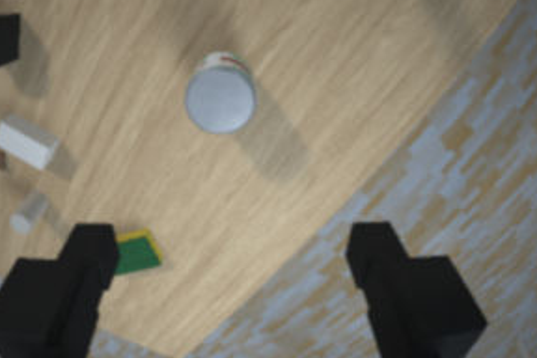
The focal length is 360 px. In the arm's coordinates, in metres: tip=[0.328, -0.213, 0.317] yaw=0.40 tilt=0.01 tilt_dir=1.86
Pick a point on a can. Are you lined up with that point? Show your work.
Can: at (220, 94)
Going straight down, the gripper lands at: (231, 84)
Gap right in the picture ≈ -0.011 m
Gap up in the picture ≈ -0.010 m
Picture right, in the arm's axes = (cos(yaw), sin(yaw)) = (cos(0.40), sin(0.40)) = (0.921, 0.389)
Picture up, in the arm's axes = (-sin(yaw), cos(yaw)) = (-0.389, 0.921)
Move = gap right × picture right + gap up × picture up = -0.011 × (0.921, 0.389) + (-0.010) × (-0.389, 0.921) = (-0.006, -0.013) m
Goal = tip + move = (0.328, -0.213) + (-0.006, -0.013) = (0.322, -0.226) m
Distance to move = √((-0.006)² + (-0.013)²) = 0.014 m
Lined up (within 0.02 m)? 0.014 < 0.02, so yes
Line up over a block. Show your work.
Block: at (27, 140)
Going straight down, the gripper lands at: (231, 84)
Gap right in the picture ≈ -0.288 m
Gap up in the picture ≈ -0.075 m
Picture right, in the arm's axes = (cos(yaw), sin(yaw)) = (cos(0.40), sin(0.40)) = (0.921, 0.389)
Picture up, in the arm's axes = (-sin(yaw), cos(yaw)) = (-0.389, 0.921)
Move = gap right × picture right + gap up × picture up = -0.288 × (0.921, 0.389) + (-0.075) × (-0.389, 0.921) = (-0.236, -0.181) m
Goal = tip + move = (0.328, -0.213) + (-0.236, -0.181) = (0.092, -0.394) m
Distance to move = √((-0.236)² + (-0.181)²) = 0.297 m
Lined up before the move (within 0.02 m)? 0.297 ≥ 0.02, so no
